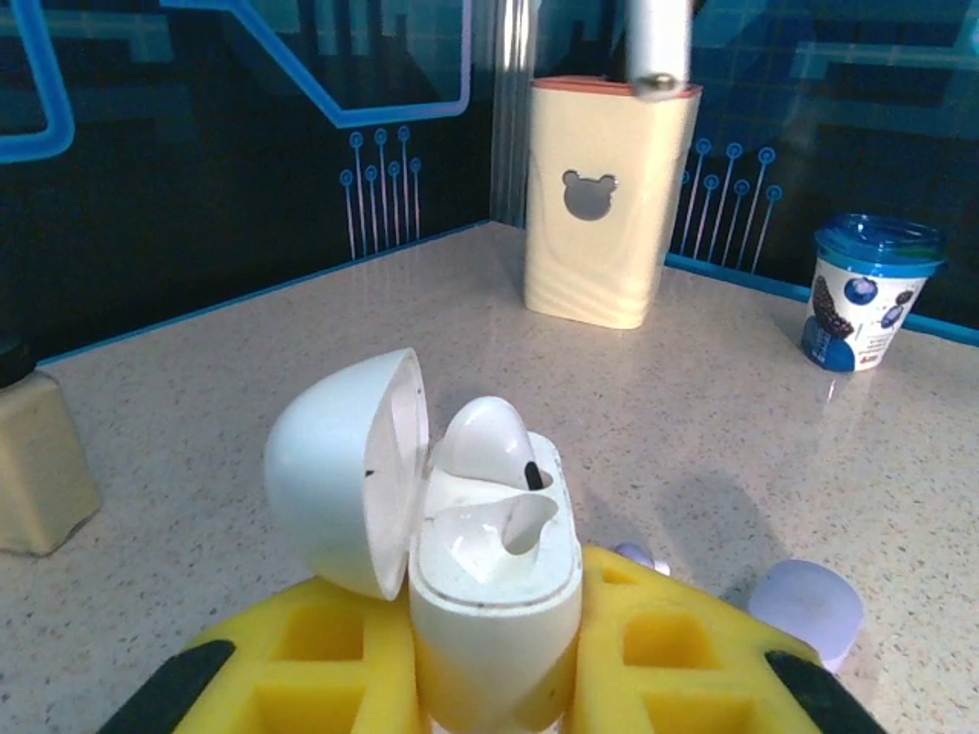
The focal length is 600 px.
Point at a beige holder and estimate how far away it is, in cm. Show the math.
Position in the image: (608, 199)
Opposite edges: (595, 325), (617, 83)
Span in the image = √((617 − 595)² + (325 − 83)²) = 243 px
Real span ≈ 20.3 cm
Distance from the camera = focal length × real span ÷ span in the image = 600 × 20.3 ÷ 243 = 50.1 cm
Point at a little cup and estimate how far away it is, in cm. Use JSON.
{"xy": [863, 298], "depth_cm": 45.2}
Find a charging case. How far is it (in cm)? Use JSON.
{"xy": [493, 612], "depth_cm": 6.0}
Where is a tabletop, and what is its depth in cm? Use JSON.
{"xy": [735, 413], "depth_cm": 43.0}
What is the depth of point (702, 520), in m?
0.333
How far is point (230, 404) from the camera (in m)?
0.418
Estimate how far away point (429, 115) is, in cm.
73.8
